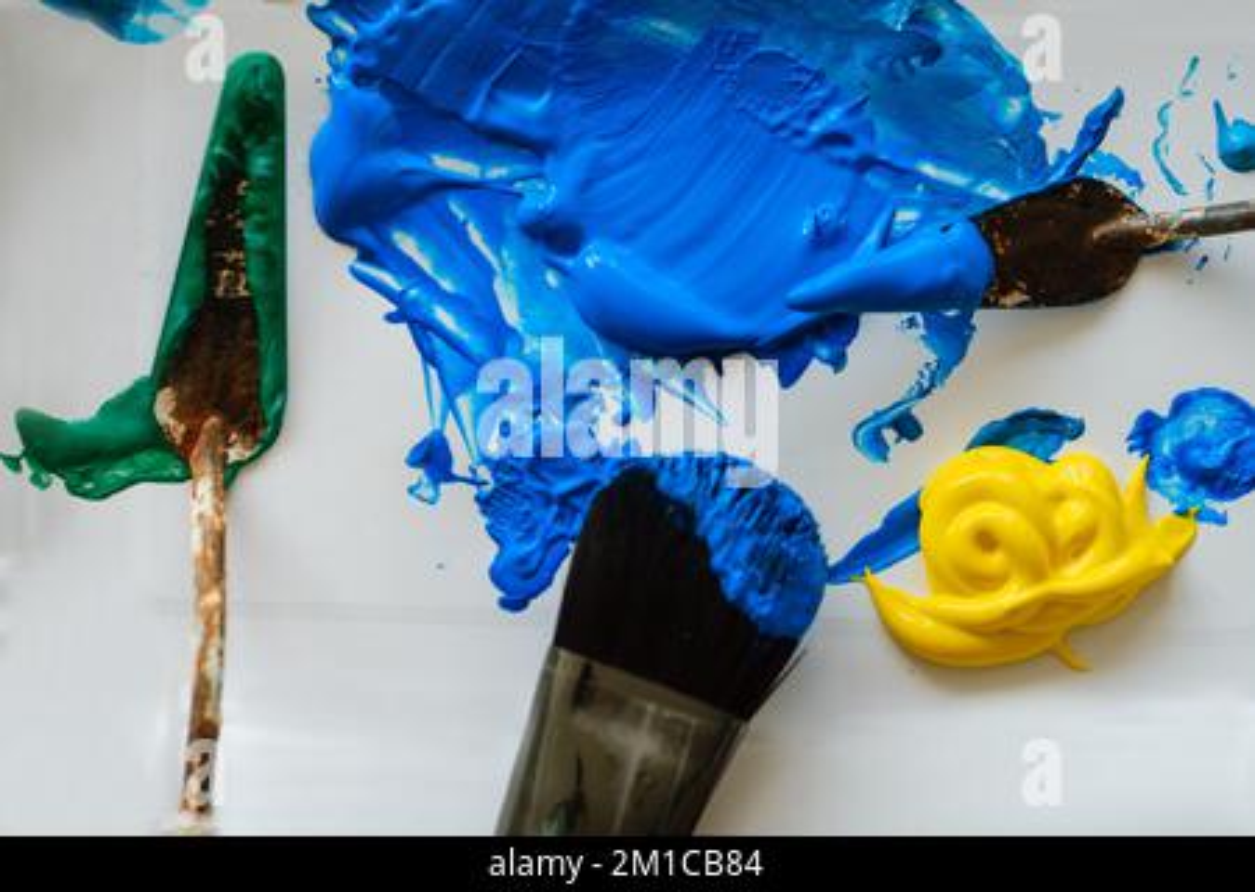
(1) Looking at the brush ferrule located at [614, 756], how wide is it?
Solution: about 1.2 inches
(2) Looking at the black brush bristle located at [662, 603], how wide is it?
Solution: about 1.3 inches
(3) Looking at the yellow paint swirl located at [1027, 558], how wide is it?
Solution: about 1.8 inches
